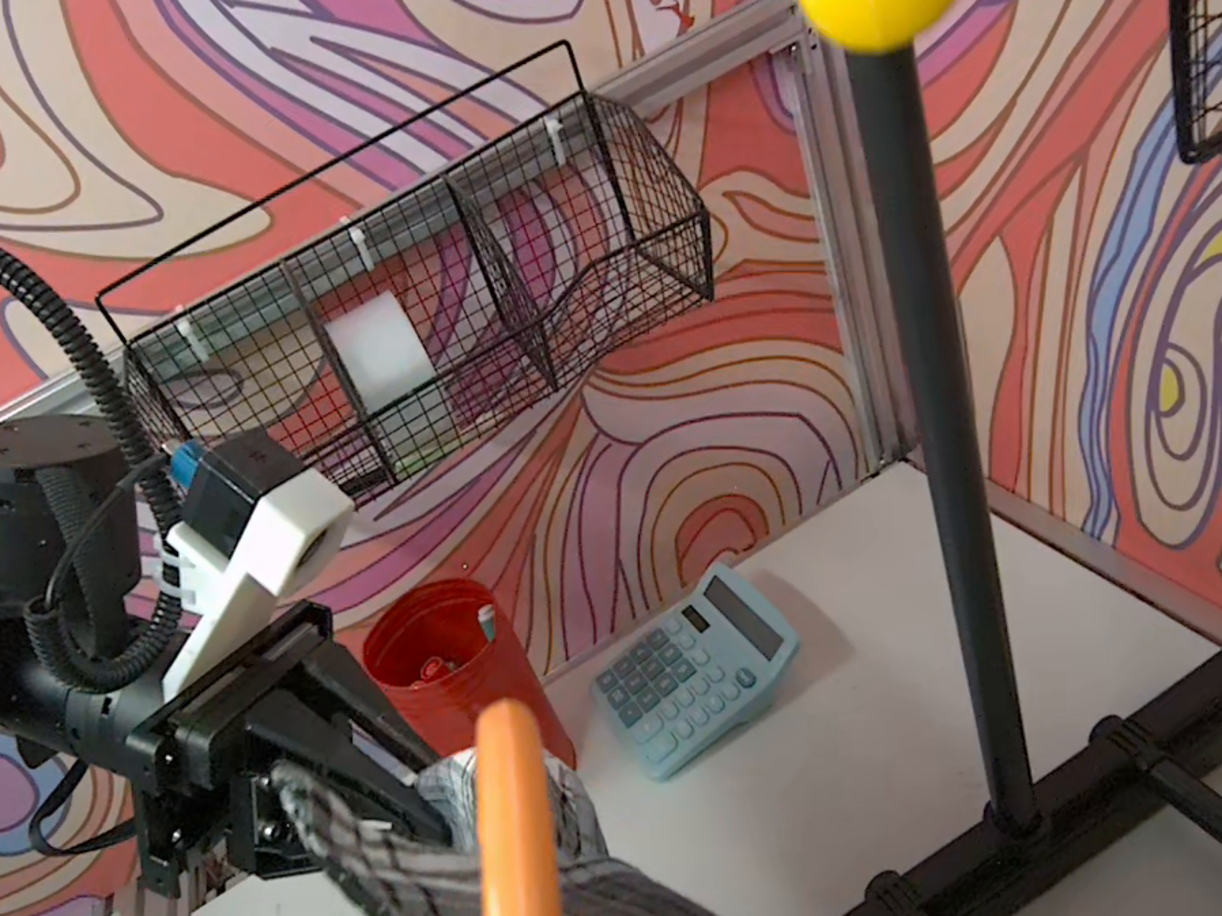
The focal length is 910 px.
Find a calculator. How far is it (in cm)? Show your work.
Position in the image: (687, 679)
Opposite edges: (629, 737), (772, 606)
Size in the image = sqrt((772 - 629)^2 + (737 - 606)^2) = 194 px
Actual size ≈ 14.3 cm
Depth = focal length * actual size / size in the image = 910 * 14.3 / 194 = 67.1 cm
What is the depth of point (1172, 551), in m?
0.640
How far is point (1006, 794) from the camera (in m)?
0.486
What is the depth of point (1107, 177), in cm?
55.8
